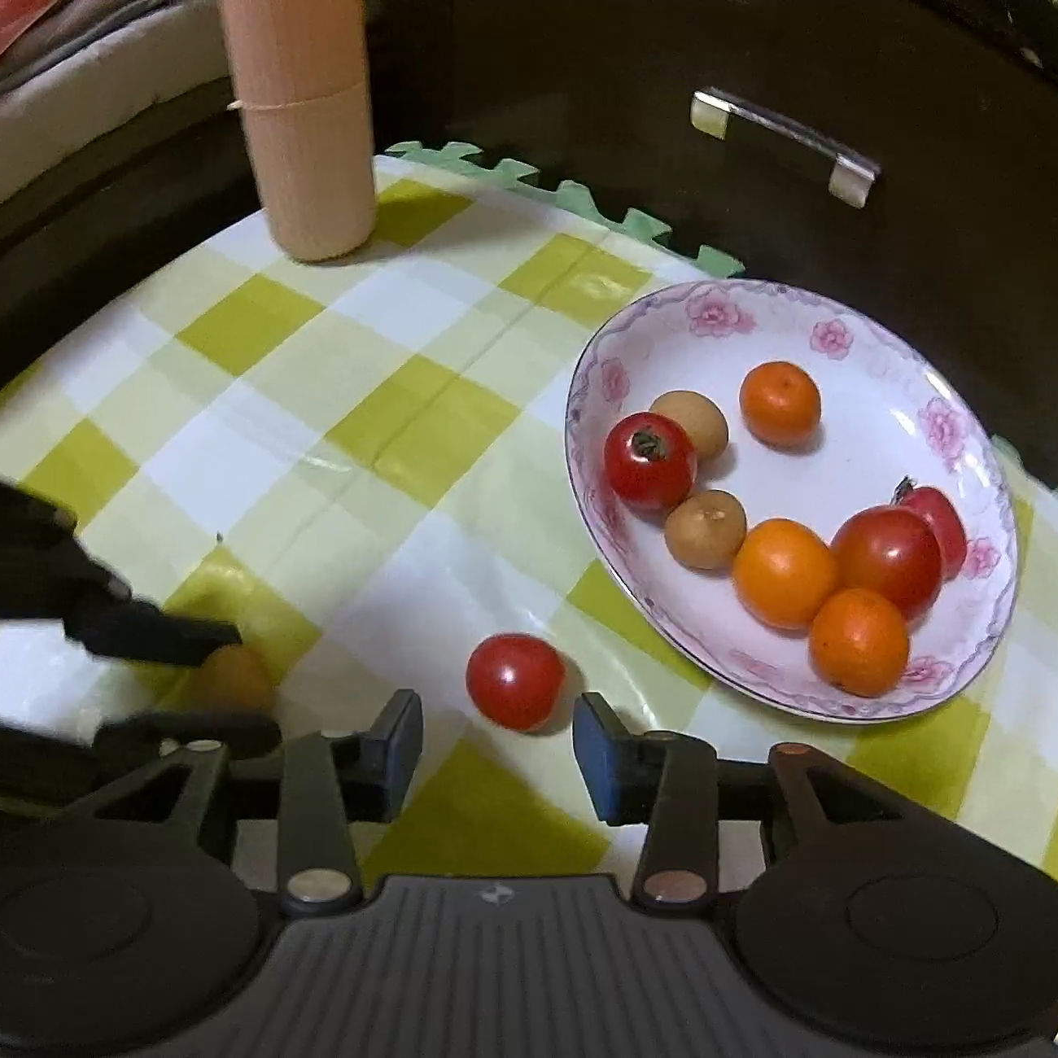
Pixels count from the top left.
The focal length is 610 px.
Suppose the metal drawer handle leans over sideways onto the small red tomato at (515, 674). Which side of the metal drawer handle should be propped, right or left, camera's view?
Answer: left
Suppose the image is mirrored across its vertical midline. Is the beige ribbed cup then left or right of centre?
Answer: right
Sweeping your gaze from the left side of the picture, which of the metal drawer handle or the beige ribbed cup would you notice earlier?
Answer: the beige ribbed cup
